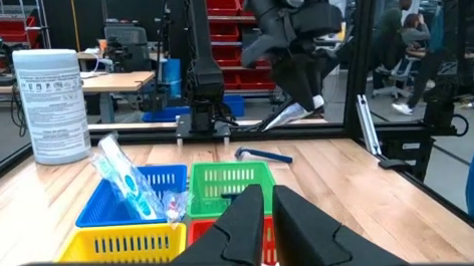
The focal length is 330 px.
Input: Estimate the actual length of the white cylindrical container at (47, 67). In millimeters, please.
Output: 213 millimetres
Input: Could you check which is nearer to the camera, the white cylindrical container at (47, 67) or the blue basket at (105, 212)?
Output: The blue basket
